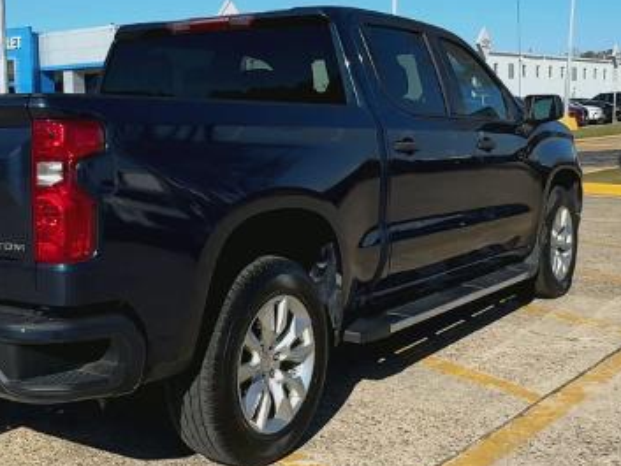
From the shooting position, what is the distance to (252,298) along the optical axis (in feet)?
11.3

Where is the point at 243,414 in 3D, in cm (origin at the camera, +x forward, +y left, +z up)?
(352, 26, -69)

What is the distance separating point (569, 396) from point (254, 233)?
6.13 feet

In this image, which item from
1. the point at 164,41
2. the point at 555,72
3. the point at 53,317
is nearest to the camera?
the point at 53,317

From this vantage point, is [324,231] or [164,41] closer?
[324,231]

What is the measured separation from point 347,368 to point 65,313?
7.56 ft

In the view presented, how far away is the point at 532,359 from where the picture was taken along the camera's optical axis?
5.05m

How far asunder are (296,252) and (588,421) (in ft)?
4.99

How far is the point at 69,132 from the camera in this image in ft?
9.39

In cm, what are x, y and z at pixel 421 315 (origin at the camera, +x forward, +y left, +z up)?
(439, -53, -40)

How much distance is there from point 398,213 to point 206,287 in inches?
54.5

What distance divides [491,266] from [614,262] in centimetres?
296

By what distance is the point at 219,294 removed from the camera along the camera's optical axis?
11.3ft

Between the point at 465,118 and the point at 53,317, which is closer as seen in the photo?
the point at 53,317

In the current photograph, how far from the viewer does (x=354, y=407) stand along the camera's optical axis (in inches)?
170

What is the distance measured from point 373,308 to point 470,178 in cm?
113

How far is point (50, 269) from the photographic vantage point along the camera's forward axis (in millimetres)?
2878

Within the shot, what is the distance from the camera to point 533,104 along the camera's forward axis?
19.6ft

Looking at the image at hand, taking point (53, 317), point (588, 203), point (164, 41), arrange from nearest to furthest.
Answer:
point (53, 317)
point (164, 41)
point (588, 203)

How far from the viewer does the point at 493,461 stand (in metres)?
3.66

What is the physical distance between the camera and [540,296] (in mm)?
6531

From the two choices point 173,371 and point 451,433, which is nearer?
point 173,371

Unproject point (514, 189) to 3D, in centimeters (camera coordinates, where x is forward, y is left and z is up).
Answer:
(559, -126, 27)
